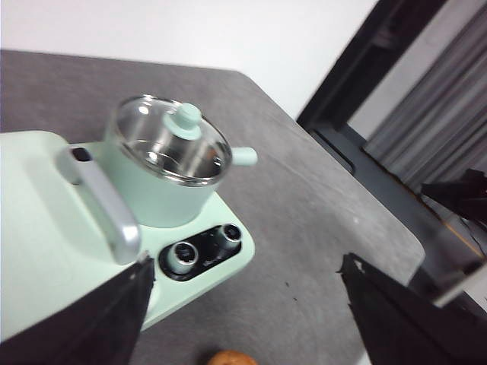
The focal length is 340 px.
- A tally swapped the sizes of the two items. Which item, the mint-green knob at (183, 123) or the lid, did it record as the large one?
- The mint-green knob.
- A case fits the lid snugly. Would there be room to spare if the mint-green knob were put in it instead?
- Yes.
- Which way should the camera turn, left or right, for the lid to leave the frame before whatever is at the centre of the current view does?
- Right.
